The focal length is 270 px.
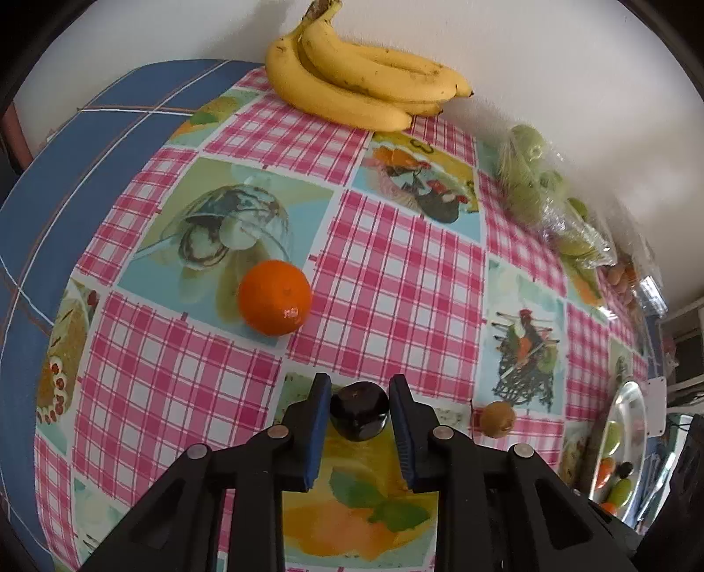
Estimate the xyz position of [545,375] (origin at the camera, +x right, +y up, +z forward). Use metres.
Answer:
(0.167, -0.058, 0.192)

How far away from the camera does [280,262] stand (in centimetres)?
12.8

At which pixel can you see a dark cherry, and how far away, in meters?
(359,418), 0.117 meters

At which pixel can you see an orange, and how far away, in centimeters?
(275, 297), 12.0 centimeters

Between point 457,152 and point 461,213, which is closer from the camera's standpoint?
point 461,213

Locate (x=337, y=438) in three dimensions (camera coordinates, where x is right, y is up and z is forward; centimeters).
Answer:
(-1.1, -7.1, 13.6)

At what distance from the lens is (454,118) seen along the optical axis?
0.275 metres

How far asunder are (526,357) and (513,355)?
0.059 ft

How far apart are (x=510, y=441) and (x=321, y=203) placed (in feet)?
0.736

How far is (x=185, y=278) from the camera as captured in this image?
13.8 cm

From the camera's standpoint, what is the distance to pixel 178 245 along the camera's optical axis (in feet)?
0.466

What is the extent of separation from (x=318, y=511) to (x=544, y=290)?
26.4cm

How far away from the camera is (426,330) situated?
171 mm

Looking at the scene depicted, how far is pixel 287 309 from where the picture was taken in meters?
0.124

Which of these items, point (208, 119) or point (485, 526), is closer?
point (485, 526)

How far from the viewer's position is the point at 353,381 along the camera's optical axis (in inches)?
5.83

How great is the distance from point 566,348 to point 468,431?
0.152 metres

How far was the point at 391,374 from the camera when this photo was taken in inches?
6.13

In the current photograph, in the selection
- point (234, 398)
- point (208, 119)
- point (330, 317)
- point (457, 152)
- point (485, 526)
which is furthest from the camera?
point (457, 152)
